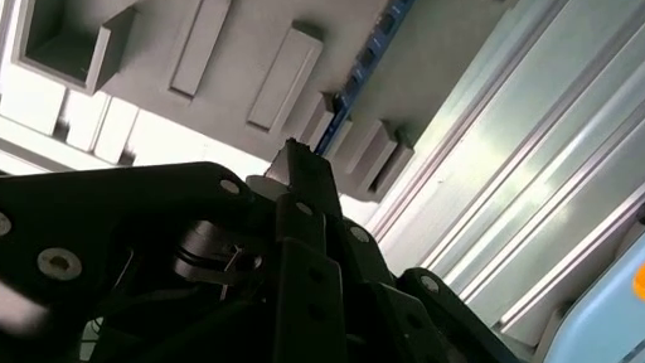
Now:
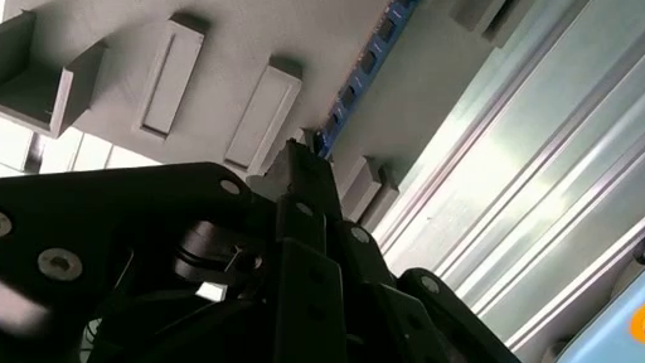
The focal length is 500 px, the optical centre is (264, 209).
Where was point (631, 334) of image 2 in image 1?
[635, 291]
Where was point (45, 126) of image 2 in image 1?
[82, 84]
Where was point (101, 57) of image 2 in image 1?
[132, 21]
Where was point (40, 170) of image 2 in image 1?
[67, 138]
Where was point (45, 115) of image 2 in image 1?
[82, 73]
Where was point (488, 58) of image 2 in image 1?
[500, 20]
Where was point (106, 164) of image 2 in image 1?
[132, 128]
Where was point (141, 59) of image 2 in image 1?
[170, 24]
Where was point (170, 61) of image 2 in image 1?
[198, 23]
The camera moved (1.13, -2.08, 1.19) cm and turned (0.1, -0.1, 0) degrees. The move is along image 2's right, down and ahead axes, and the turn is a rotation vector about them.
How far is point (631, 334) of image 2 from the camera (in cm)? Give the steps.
Match in image 1: (635, 291)
Lens distortion: small
With the camera's turn undone = (635, 291) rotated by (-0.1, 0.1, 0) degrees = (636, 292)
Disparity in y = 292 - 334 = -42 px
Pixels from centre = 292 - 209 = 83 px
Depth = (focal length * move down - pixels from centre * move ahead) / disparity = (500 * (-2.08) - 83 * 1.19) / (-42) = (-1040 - 98.77) / (-42) = -1138.77 / (-42) = 27.1 cm
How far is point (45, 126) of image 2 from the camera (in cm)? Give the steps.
Match in image 1: (82, 84)
Lens distortion: small
With the camera's turn undone = (82, 84) rotated by (-0.1, 0.1, 0) degrees = (83, 85)
Disparity in y = 85 - 126 = -41 px
Pixels from centre = 85 - 209 = -124 px
Depth = (focal length * move down - pixels from centre * move ahead) / disparity = (500 * (-2.08) - (-124) * 1.19) / (-41) = (-1040 - (-147.56)) / (-41) = -892.44 / (-41) = 21.8 cm
